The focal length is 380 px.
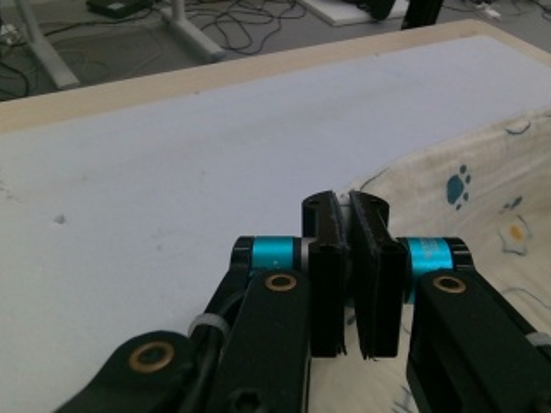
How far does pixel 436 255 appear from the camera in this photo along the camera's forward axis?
79 mm

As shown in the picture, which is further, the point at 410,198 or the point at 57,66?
the point at 57,66

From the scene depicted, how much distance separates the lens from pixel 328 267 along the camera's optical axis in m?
0.078

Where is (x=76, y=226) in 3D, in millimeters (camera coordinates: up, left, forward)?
(-11, 109, 214)

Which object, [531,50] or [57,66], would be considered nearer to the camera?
[531,50]

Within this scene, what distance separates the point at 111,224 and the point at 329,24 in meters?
2.107

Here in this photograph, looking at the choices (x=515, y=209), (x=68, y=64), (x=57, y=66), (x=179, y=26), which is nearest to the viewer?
(x=515, y=209)

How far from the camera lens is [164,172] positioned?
0.246 m

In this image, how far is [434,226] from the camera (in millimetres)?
179

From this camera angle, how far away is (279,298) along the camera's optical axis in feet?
0.215

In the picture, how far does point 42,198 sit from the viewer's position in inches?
8.89

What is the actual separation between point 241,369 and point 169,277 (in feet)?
0.502

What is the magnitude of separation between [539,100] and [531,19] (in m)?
2.771

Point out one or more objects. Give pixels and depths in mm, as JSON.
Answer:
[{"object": "cloth", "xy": [544, 191], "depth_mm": 215}]

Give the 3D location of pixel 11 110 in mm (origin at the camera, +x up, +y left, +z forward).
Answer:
(71, 195, 292)

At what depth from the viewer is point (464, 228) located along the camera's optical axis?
196 millimetres

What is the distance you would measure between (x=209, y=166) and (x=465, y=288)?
20.8 centimetres

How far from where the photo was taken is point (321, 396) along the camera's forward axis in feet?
0.526
